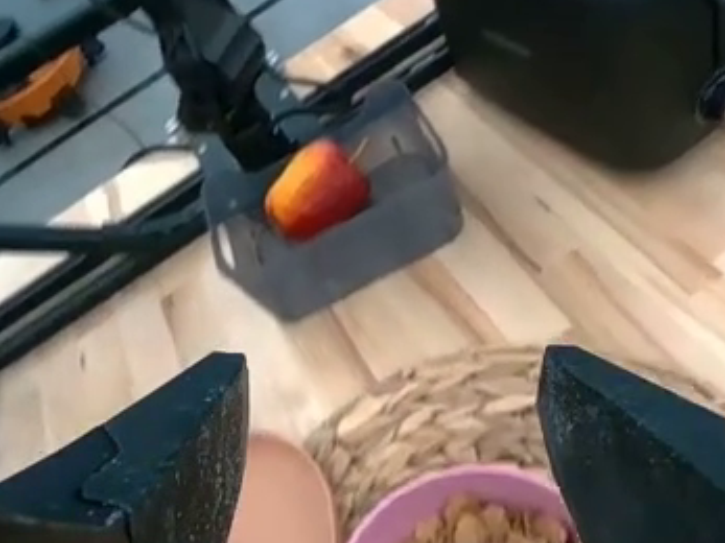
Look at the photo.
Prompt: How far does point (201, 487) lie from the point of view of this shot? Give it in centimeters. No need to be exact. Don't use digits.
Response: Eight centimetres

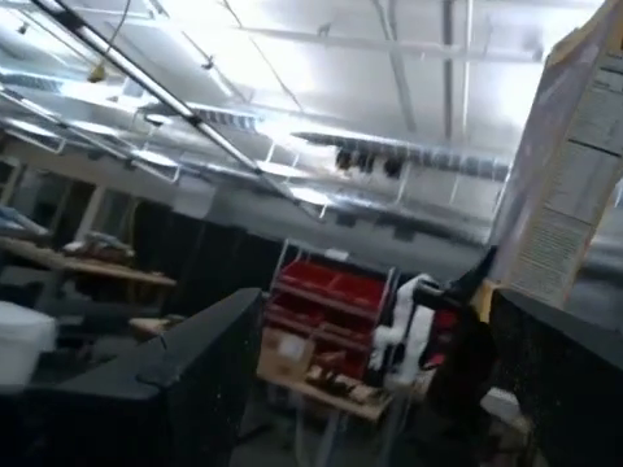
Prompt: How far does point (18, 291) lie from the point of view of this shot? Give it in centimeters. No need to be exact. Don't use digits.
Response: Three hundred fifty-three centimetres

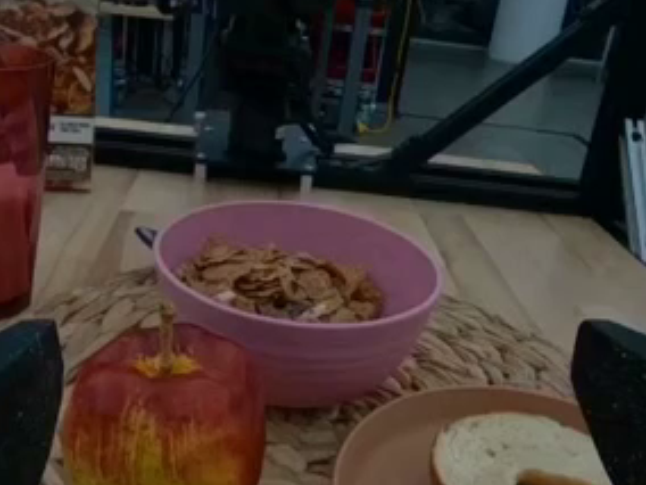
Prompt: How far does point (194, 146) lie from the point of view of this shot? Give it in centimeters. No need to be exact. Don't use digits.
Response: Seventy-nine centimetres

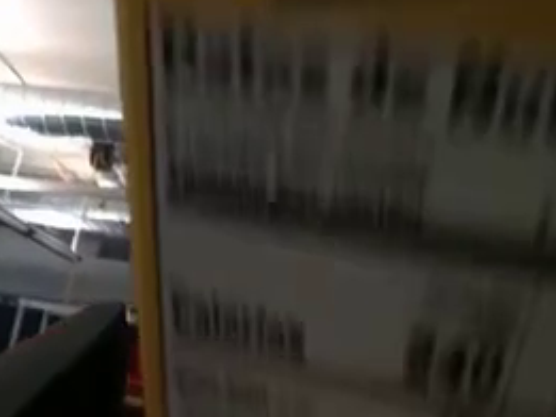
Prompt: How far does point (378, 186) lie from the point of view of this shot? Give it in centimeters. No need to be exact. Don't use digits.
Response: Six centimetres

